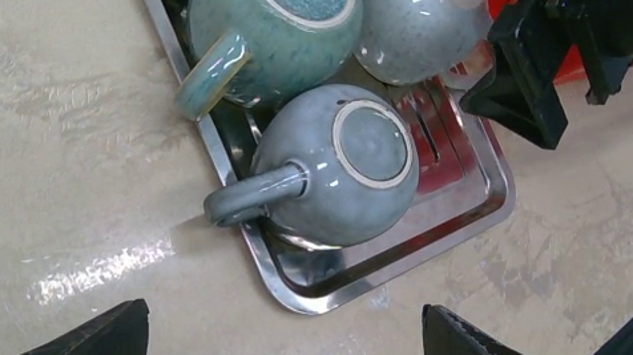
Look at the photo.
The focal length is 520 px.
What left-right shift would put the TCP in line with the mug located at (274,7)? Left 1.1 cm
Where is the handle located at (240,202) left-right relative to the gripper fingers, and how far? Left 2.9 cm
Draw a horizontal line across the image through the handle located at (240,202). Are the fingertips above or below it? Below
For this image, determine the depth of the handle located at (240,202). About 27.2 cm
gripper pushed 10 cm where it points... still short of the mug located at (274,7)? Yes
